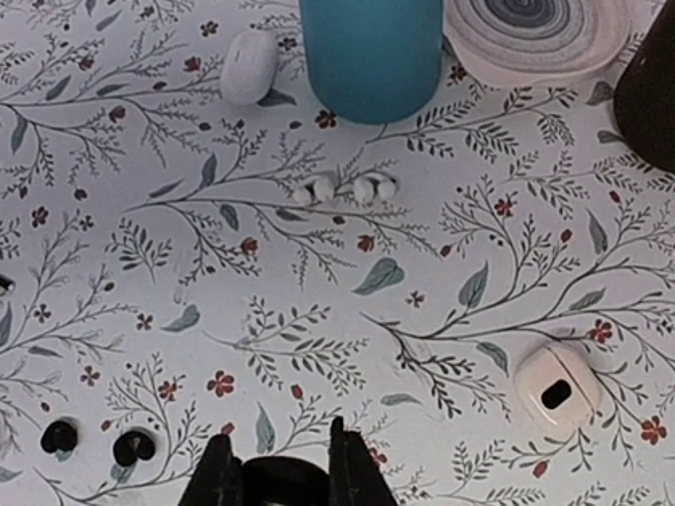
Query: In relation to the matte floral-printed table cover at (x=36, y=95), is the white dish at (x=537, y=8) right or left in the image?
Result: right
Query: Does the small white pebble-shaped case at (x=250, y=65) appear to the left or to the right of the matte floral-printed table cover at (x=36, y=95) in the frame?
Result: right
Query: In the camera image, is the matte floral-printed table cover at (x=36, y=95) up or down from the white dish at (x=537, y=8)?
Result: down
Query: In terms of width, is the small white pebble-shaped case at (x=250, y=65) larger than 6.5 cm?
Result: no
